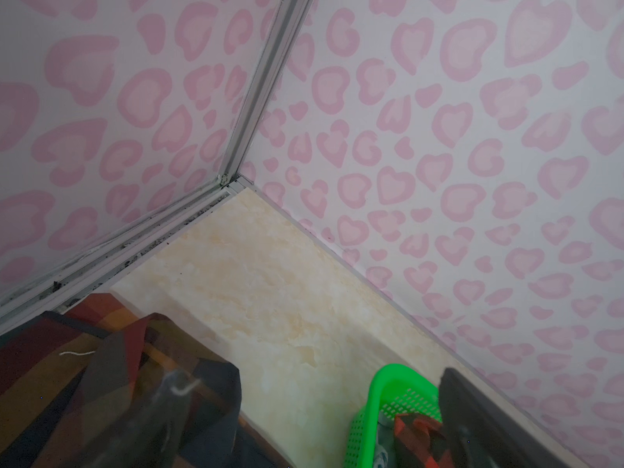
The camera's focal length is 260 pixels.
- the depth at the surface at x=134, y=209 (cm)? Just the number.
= 41.7
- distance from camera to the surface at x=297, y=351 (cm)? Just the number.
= 40.1
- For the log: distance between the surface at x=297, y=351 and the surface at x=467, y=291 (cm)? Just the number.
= 38.2
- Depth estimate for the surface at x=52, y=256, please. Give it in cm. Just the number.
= 32.9
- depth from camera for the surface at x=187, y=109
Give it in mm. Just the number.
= 377
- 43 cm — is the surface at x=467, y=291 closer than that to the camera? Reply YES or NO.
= NO
